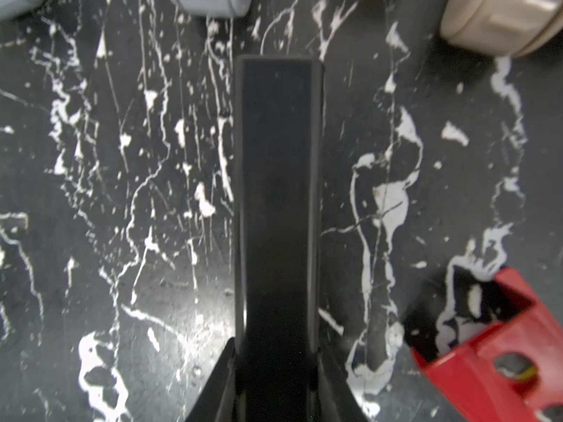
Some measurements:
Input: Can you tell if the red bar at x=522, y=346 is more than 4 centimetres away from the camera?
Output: Yes.
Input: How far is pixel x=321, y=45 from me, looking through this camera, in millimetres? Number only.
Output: 99
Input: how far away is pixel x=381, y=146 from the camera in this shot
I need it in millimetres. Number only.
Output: 98
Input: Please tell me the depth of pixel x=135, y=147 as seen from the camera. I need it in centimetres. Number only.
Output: 11
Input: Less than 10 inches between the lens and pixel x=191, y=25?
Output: Yes.
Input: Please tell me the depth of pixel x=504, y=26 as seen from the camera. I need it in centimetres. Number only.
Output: 8
